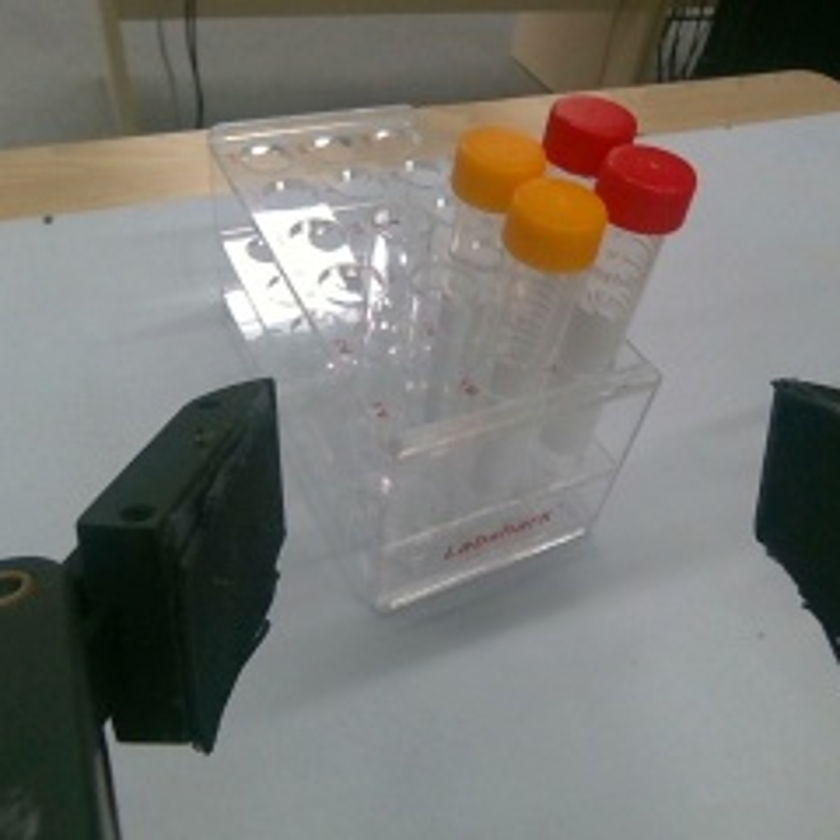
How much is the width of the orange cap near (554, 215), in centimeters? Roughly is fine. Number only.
2
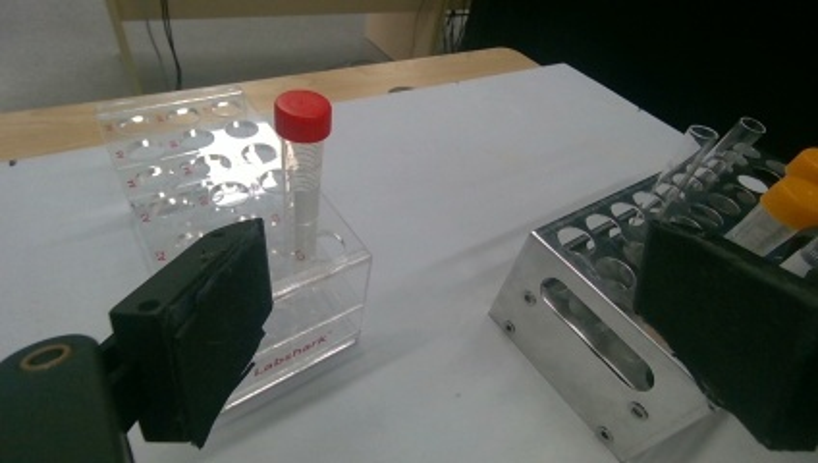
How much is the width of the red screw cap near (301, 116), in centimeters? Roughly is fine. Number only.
2
